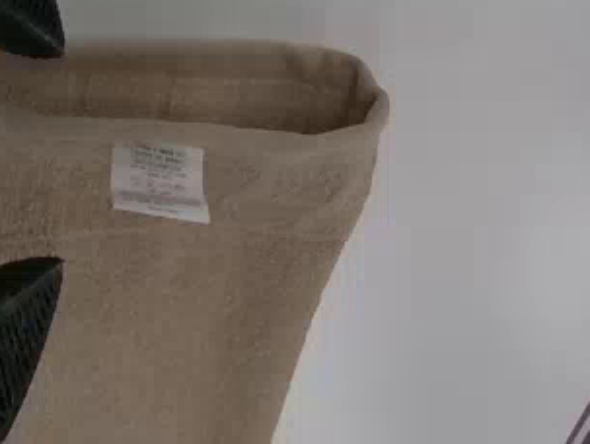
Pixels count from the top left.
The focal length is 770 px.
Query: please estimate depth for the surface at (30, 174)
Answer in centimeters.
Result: 23.3
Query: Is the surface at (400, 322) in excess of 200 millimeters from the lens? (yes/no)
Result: Yes
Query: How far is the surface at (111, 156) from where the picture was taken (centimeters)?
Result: 23.4
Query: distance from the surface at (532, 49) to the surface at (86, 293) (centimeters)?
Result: 22.2
